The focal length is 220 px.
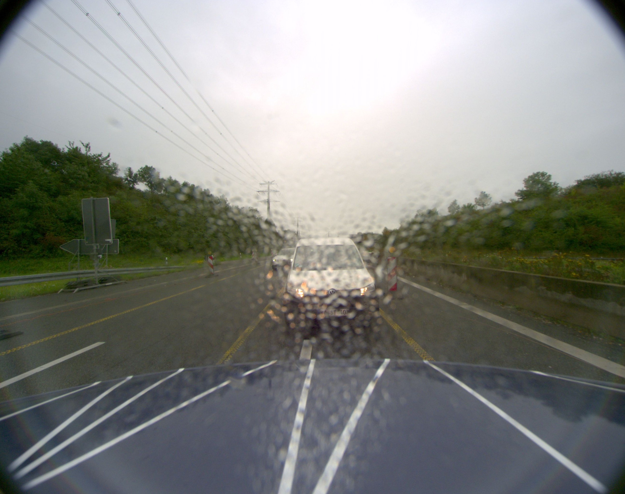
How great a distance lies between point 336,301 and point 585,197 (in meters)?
67.7

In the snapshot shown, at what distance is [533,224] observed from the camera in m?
42.7

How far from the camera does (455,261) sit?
26.8 feet

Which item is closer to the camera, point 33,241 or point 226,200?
point 33,241

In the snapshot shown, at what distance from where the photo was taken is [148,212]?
32.2 metres

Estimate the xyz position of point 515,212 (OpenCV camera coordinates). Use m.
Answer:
(44.10, -8.00, 48.01)

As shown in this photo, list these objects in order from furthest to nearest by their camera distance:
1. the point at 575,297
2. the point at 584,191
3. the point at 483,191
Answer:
the point at 483,191 > the point at 584,191 > the point at 575,297

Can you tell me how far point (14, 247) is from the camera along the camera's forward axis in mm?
19523

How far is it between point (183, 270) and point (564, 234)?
56701mm

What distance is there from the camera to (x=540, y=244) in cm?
3931

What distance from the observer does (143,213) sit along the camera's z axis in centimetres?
2879

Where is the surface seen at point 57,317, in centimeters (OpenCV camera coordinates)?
(-675, 180, 579)

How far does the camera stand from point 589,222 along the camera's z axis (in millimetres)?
36936

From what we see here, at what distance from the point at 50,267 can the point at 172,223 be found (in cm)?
1375

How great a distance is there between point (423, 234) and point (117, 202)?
71.7 meters

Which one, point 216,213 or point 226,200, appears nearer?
point 216,213

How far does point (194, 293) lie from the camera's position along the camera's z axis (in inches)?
342

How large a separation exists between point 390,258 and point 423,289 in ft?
24.0

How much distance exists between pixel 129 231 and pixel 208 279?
68.3 ft

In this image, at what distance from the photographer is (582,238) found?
117ft

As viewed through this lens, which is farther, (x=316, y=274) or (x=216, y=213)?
(x=216, y=213)

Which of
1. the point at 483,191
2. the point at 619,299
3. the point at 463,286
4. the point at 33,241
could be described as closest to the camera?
the point at 619,299

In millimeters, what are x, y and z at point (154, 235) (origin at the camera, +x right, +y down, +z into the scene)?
(-20960, -1865, 28911)
